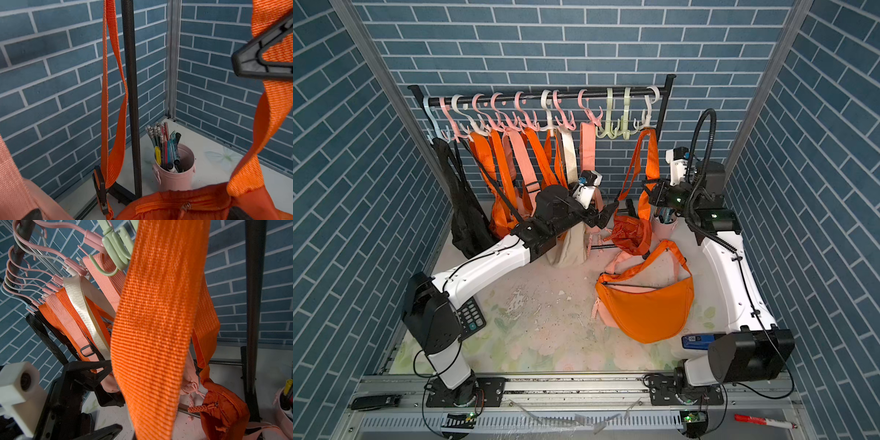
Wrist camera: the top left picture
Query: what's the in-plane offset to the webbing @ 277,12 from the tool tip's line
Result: Right by 8.4 cm and up by 8.4 cm.
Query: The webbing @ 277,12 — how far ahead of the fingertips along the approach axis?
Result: 5.9 cm.
